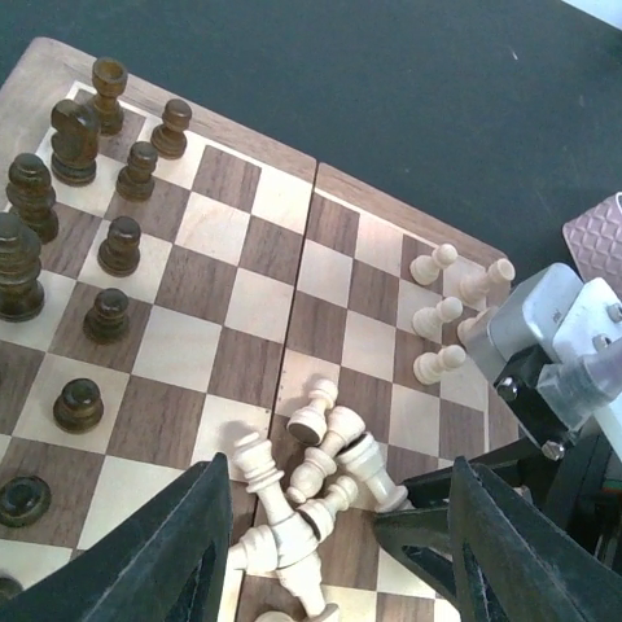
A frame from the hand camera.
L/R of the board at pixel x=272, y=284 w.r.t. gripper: Left
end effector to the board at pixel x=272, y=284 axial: 14.8 centimeters
